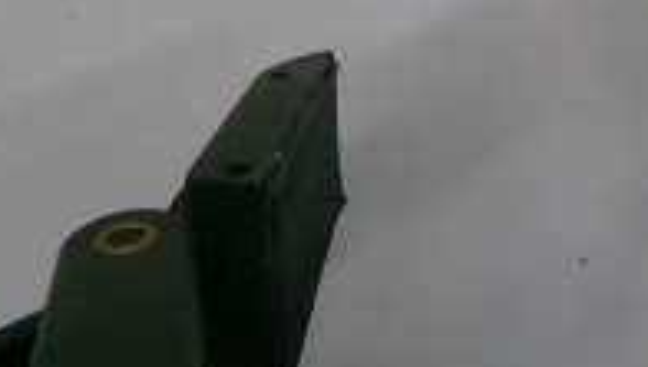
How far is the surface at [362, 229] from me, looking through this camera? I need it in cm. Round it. 13 centimetres
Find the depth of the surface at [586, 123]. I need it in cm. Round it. 15 centimetres
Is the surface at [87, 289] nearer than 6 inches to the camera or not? Yes
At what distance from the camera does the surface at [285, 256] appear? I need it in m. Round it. 0.08 metres
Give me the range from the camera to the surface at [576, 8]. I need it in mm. 155 millimetres
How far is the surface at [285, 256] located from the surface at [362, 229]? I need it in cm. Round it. 6 centimetres
